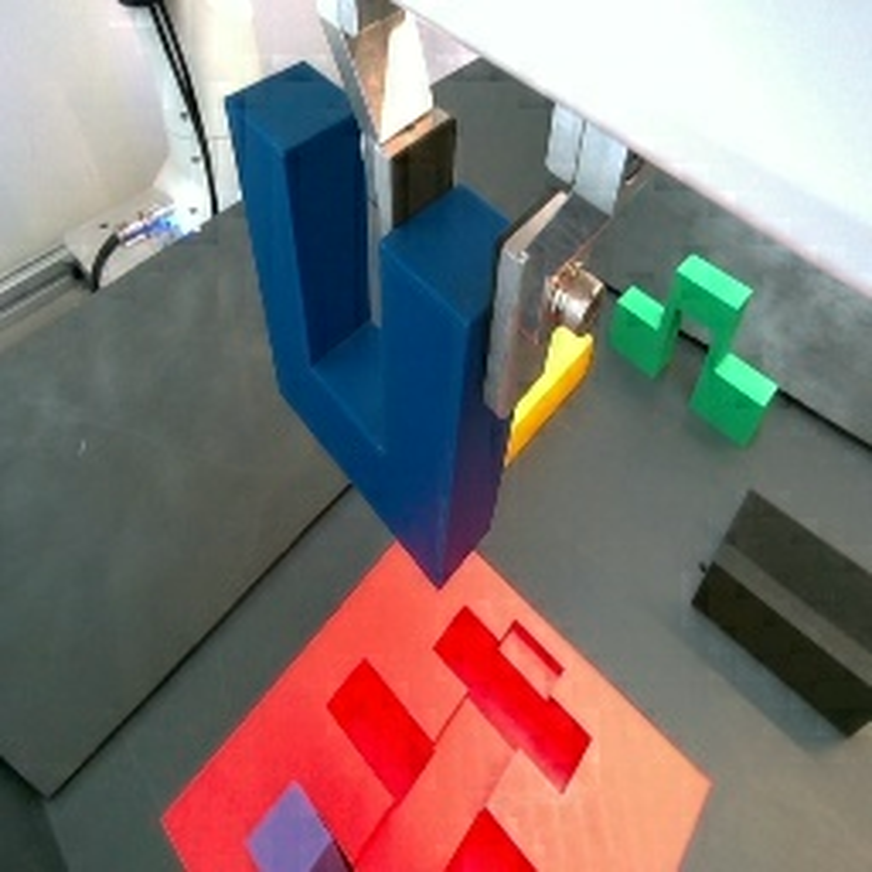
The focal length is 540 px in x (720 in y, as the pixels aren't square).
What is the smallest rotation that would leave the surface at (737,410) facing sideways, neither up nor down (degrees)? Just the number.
0
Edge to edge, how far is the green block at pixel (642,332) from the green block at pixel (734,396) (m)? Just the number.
0.035
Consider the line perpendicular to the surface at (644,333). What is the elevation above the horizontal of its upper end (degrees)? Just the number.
0
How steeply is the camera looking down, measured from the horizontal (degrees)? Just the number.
48
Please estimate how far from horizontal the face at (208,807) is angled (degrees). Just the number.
4
